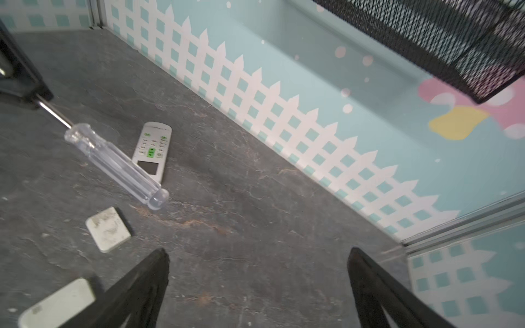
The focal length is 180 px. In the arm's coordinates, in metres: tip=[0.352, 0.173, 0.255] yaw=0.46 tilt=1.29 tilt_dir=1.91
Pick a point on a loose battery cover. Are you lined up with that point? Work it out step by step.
Loose battery cover: pixel (108, 230)
Going straight down, the gripper lands at: (186, 321)
Gap right in the image ≈ -0.138 m
Gap up in the image ≈ 0.091 m
Image right, in the arm's axes = (cos(yaw), sin(yaw)) = (cos(0.46), sin(0.46)) = (0.896, 0.444)
Image up, in the arm's axes = (-sin(yaw), cos(yaw)) = (-0.444, 0.896)
Move = gap right * image right + gap up * image up = -0.138 * (0.896, 0.444) + 0.091 * (-0.444, 0.896) = (-0.164, 0.020) m
Goal = tip + move = (0.352, 0.173) + (-0.164, 0.020) = (0.188, 0.193) m
Distance to move = sqrt((-0.164)^2 + 0.020^2) = 0.165 m
Lined up (within 0.02 m)? 0.165 >= 0.02, so no
